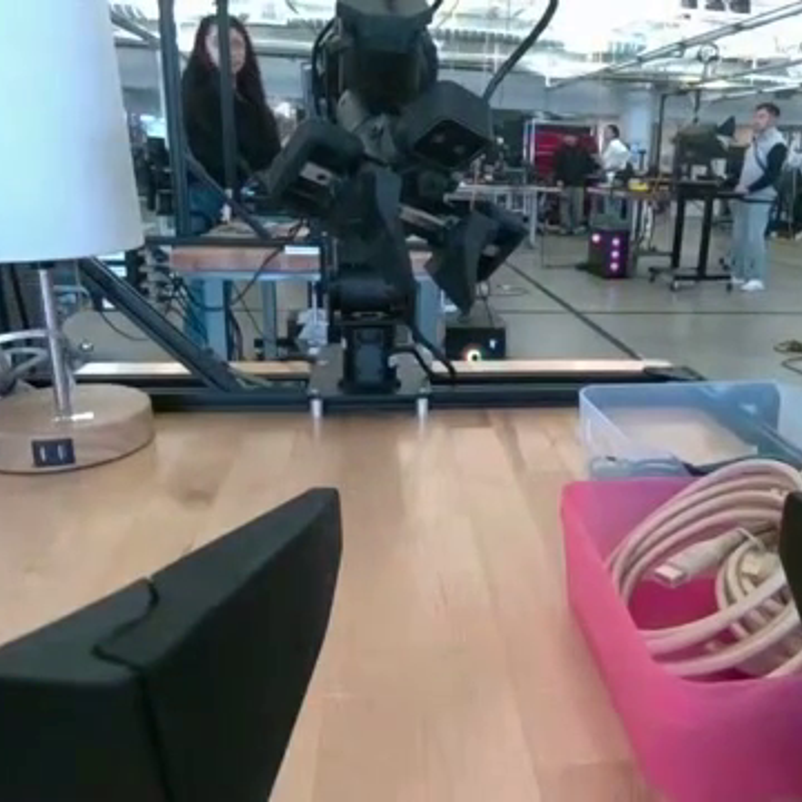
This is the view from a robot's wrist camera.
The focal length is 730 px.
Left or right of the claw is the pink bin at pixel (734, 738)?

right

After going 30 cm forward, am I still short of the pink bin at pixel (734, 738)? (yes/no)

No.

